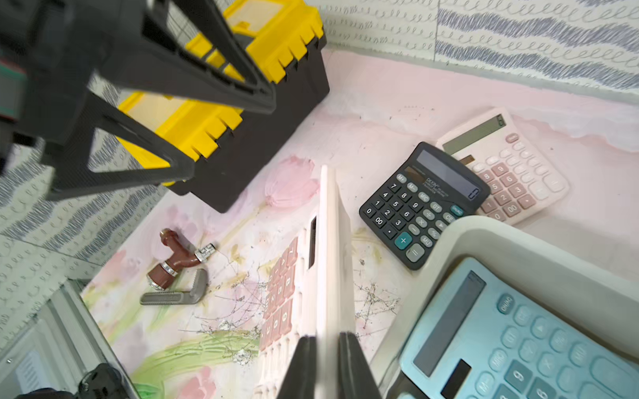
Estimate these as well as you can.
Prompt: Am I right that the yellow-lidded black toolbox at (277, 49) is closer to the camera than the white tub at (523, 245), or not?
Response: No.

